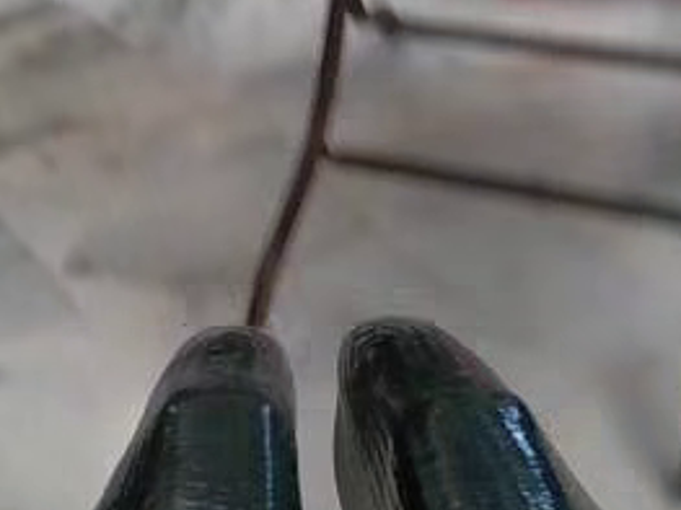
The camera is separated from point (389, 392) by 8 centimeters.
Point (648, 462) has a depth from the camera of 96 centimeters.
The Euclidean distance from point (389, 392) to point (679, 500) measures 93 centimeters.
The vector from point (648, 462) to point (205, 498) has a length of 95 centimeters.
